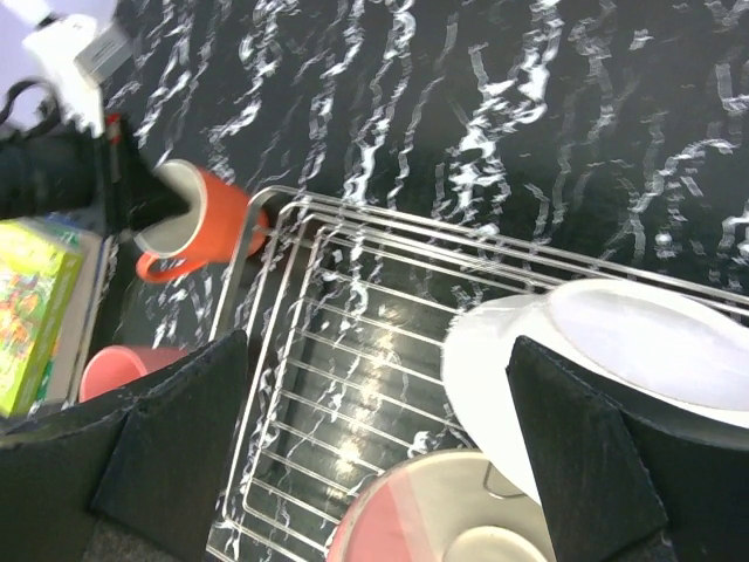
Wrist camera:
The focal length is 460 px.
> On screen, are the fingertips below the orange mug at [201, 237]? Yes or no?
yes
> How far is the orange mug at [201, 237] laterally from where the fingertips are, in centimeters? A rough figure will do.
15 centimeters to the left
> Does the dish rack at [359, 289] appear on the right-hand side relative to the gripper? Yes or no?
no
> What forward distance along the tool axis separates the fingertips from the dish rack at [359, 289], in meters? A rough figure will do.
0.20 meters
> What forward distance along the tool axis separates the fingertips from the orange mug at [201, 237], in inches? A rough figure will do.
8 inches
